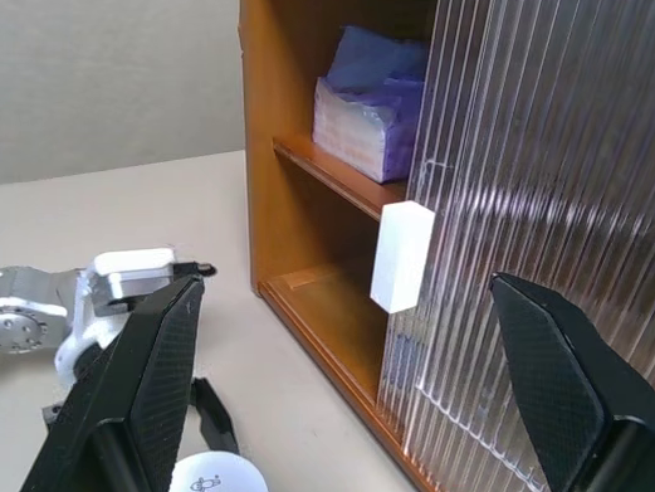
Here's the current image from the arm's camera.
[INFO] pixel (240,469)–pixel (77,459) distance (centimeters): 18.4
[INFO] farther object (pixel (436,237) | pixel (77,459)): pixel (436,237)
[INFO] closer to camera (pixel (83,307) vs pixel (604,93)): pixel (604,93)
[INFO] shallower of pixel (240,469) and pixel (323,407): pixel (240,469)
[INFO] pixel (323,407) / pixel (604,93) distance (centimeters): 27.0
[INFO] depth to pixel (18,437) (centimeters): 32.0
